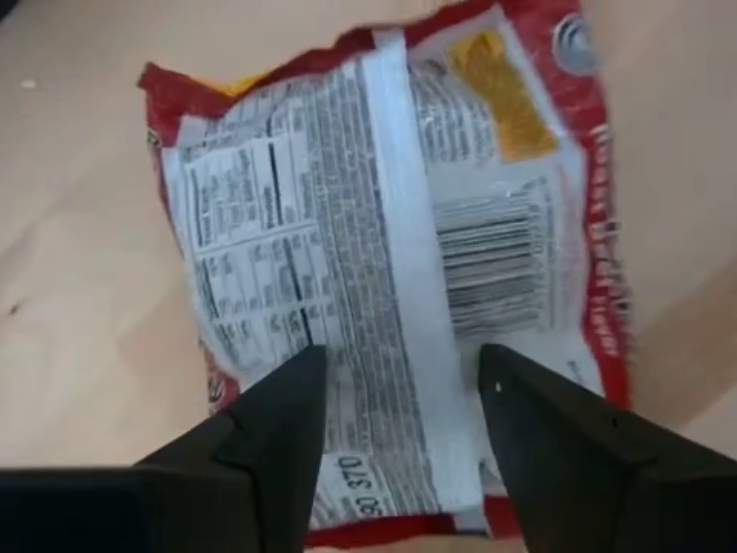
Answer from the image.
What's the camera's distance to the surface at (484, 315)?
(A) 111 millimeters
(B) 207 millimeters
A

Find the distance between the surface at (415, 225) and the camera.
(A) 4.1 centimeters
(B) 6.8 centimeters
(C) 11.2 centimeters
C

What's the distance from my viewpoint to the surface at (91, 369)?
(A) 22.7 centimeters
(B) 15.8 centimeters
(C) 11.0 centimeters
B

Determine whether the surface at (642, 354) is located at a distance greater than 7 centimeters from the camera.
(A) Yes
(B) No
A

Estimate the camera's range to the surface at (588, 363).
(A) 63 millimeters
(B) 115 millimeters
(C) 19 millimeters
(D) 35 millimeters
B

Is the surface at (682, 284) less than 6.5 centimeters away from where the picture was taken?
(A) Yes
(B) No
B

